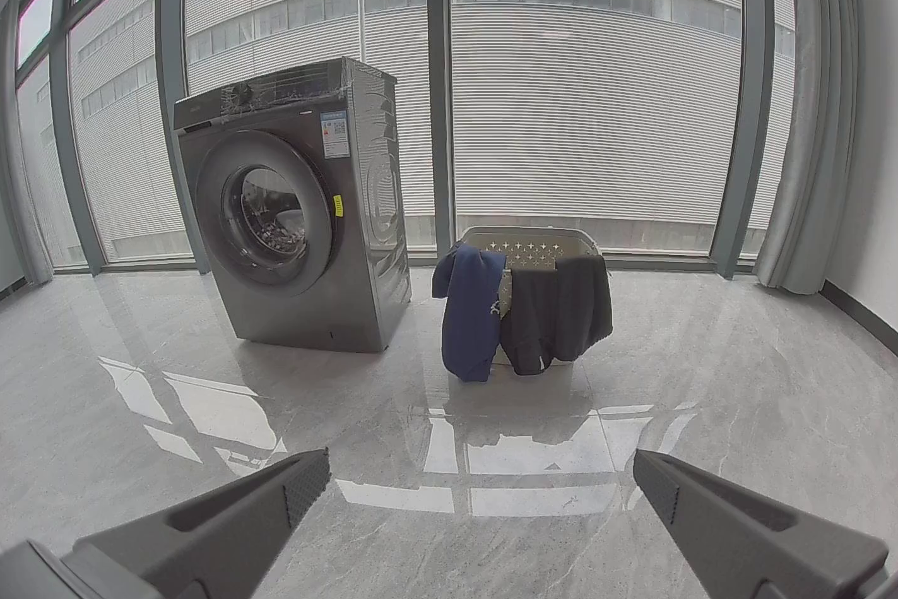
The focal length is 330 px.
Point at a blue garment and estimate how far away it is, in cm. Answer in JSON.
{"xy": [469, 274], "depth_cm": 77.5}
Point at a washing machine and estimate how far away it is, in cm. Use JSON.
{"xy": [289, 156], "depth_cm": 68.3}
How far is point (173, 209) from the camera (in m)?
1.585
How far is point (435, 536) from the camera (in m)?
0.521
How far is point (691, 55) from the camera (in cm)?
115.0
